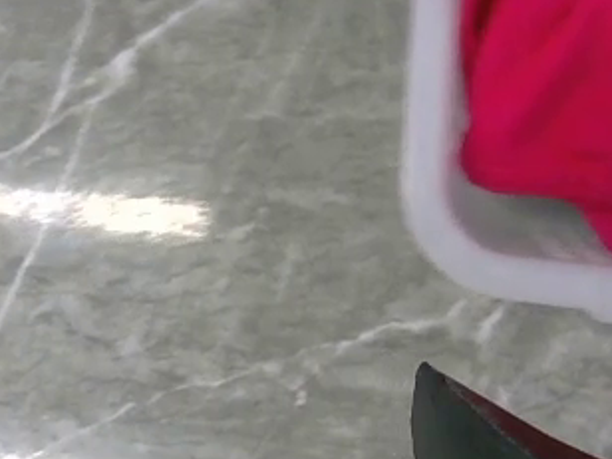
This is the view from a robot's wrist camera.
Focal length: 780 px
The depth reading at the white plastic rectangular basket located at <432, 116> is 268 mm.
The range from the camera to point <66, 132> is 391 mm.
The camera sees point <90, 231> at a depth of 385 mm.
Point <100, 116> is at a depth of 390 mm.
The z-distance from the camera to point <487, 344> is 362 mm.
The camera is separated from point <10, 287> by 387 mm.
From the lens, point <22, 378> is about 383 mm away.
